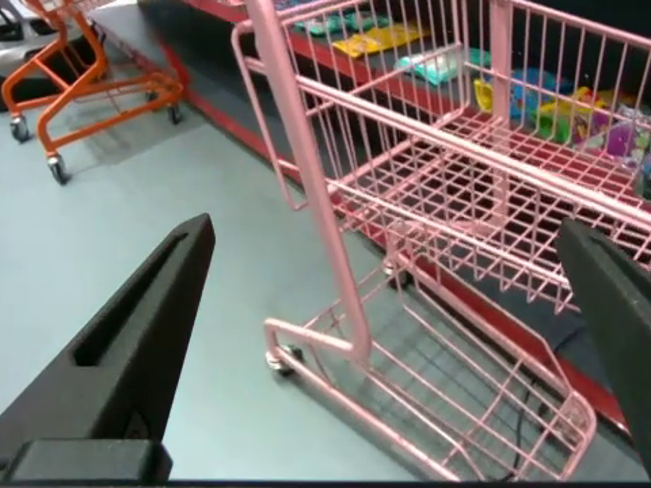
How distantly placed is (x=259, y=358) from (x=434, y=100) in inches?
27.30

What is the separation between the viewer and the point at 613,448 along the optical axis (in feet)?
2.624

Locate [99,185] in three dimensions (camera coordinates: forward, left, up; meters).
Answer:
(1.607, 0.794, 0.207)

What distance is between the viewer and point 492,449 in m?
0.824

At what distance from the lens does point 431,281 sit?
1.048 meters

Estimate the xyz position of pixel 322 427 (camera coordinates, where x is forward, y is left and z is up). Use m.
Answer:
(0.905, 0.005, -0.381)

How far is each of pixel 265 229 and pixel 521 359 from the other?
80.8cm

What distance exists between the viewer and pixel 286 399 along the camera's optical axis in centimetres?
96.0

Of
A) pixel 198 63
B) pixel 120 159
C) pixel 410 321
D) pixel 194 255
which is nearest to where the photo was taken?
pixel 194 255

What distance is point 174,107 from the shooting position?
1892mm

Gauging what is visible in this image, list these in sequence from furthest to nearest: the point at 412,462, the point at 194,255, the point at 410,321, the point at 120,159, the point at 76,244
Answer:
the point at 120,159 > the point at 76,244 > the point at 410,321 > the point at 412,462 > the point at 194,255

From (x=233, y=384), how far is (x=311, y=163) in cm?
71.4

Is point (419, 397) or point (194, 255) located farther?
point (419, 397)

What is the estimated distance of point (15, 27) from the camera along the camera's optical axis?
210.4 cm

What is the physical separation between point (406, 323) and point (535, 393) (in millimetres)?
318

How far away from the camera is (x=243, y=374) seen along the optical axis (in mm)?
1016

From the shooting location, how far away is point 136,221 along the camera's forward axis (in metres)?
1.443

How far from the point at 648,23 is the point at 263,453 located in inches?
43.22

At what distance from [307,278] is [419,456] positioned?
1.806 feet

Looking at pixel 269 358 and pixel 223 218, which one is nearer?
pixel 269 358

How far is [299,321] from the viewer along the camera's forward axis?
3.623ft

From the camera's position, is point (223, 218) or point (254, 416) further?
point (223, 218)

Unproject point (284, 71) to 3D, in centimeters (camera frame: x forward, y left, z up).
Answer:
(39.3, 3.6, 15.2)
